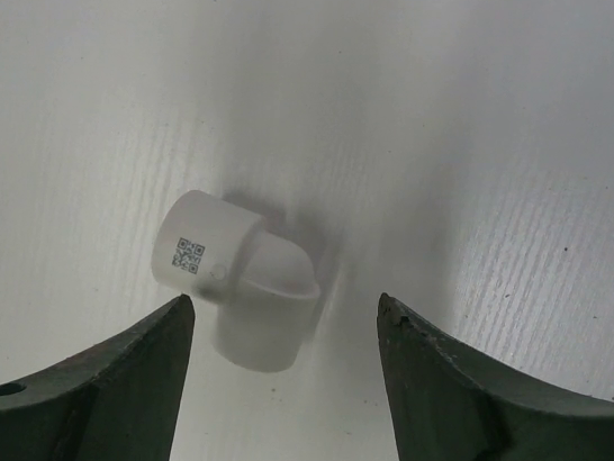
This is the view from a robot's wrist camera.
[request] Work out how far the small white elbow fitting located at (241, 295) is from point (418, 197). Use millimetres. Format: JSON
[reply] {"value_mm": 73}
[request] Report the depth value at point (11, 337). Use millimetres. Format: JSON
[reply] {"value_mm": 211}
